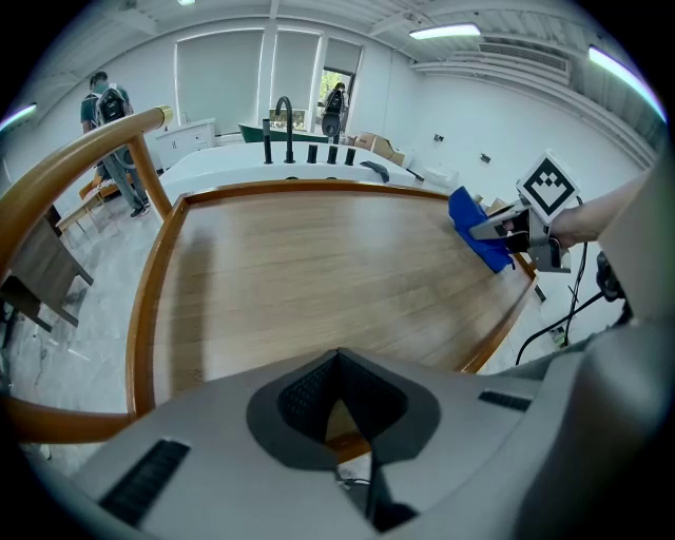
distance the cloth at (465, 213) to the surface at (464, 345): 22.6 centimetres
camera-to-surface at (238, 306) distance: 11.4 centimetres
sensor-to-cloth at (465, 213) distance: 22.7 centimetres
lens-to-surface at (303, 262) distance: 15.1 centimetres
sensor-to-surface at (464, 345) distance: 12.4 centimetres
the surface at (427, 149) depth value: 267.0 centimetres
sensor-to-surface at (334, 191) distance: 23.8 centimetres
